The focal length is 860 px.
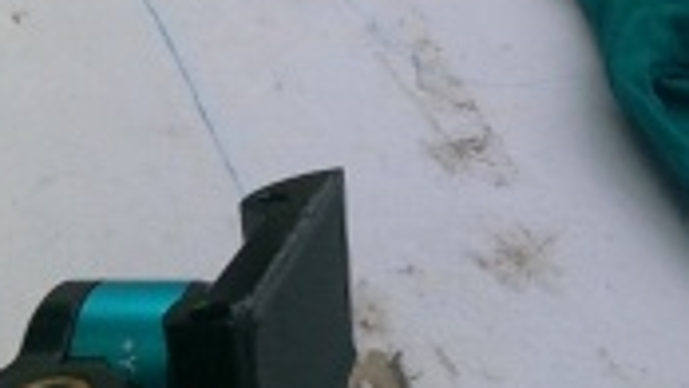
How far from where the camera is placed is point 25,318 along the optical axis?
0.165m

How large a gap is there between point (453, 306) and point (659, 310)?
0.041 metres

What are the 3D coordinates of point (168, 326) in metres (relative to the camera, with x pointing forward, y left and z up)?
(0.073, 0.014, -0.011)

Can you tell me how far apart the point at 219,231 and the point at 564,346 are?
7.3cm

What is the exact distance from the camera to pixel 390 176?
0.195m

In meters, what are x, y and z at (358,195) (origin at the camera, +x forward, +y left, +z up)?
(0.190, -0.004, -0.001)

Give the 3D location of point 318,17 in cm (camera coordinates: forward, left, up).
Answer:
(24.9, 0.6, 4.9)

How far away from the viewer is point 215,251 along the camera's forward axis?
0.582ft

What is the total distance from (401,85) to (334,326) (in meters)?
0.136

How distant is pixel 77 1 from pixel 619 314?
17.1 centimetres

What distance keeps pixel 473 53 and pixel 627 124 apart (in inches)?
1.92

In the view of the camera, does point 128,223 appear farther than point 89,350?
Yes

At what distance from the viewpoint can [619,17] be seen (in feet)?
0.740

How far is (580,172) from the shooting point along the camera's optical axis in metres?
0.196

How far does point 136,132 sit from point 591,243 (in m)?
0.106

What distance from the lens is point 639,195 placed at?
0.190 metres

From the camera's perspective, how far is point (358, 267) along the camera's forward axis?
0.569 ft

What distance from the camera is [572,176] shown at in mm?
195

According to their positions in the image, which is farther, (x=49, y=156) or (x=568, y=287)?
(x=49, y=156)

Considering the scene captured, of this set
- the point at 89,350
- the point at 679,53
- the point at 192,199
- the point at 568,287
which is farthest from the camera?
the point at 679,53

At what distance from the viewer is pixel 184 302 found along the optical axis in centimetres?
7.7

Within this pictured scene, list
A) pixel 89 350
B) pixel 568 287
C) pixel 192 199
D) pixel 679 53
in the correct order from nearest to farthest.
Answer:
pixel 89 350
pixel 568 287
pixel 192 199
pixel 679 53

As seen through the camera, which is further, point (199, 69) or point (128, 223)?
point (199, 69)
